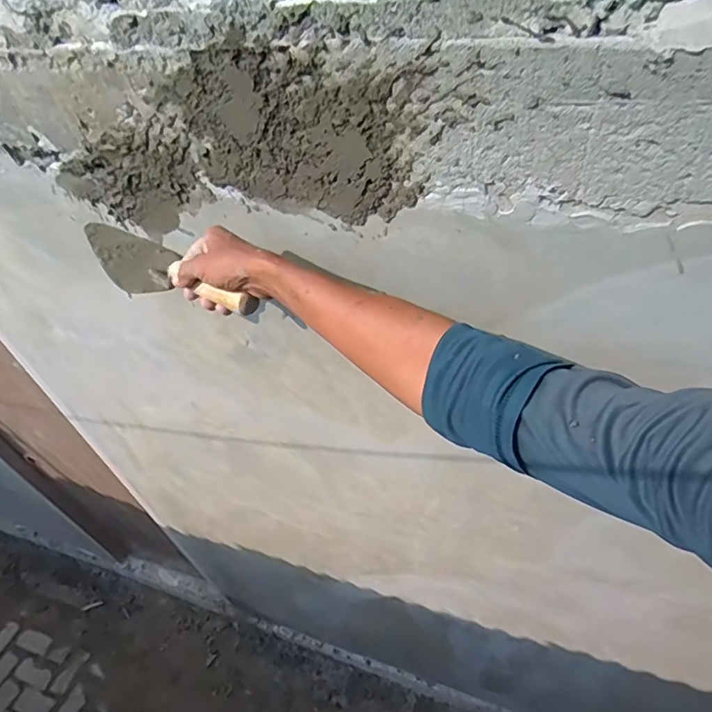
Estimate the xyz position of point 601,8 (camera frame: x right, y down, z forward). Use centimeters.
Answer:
(17.8, -25.3, 37.3)

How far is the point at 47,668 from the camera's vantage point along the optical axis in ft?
7.28

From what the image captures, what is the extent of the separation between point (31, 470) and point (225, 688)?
1.21 meters

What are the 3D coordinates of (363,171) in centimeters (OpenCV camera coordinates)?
(0.8, -19.1, 53.3)

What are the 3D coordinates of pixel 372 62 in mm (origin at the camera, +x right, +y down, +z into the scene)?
(15, -255, 448)

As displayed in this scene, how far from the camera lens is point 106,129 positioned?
60.4 cm

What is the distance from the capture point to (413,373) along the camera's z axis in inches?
17.42

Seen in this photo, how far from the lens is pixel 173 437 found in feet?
3.87

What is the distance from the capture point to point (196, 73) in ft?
1.68

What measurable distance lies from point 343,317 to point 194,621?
2370mm

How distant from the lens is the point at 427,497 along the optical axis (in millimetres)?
991

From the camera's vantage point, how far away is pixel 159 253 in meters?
0.71

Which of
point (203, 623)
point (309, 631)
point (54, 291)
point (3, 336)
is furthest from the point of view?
point (203, 623)

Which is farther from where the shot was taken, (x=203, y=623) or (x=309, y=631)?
(x=203, y=623)

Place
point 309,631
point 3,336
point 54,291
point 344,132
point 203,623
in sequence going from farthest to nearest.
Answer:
1. point 203,623
2. point 309,631
3. point 3,336
4. point 54,291
5. point 344,132

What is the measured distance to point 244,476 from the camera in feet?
3.98

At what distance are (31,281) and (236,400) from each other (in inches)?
15.96

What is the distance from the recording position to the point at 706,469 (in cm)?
24.6

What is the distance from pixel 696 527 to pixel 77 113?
2.314 feet

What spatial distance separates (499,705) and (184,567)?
1400 millimetres

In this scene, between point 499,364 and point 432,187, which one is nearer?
point 499,364

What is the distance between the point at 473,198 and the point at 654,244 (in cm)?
17.5
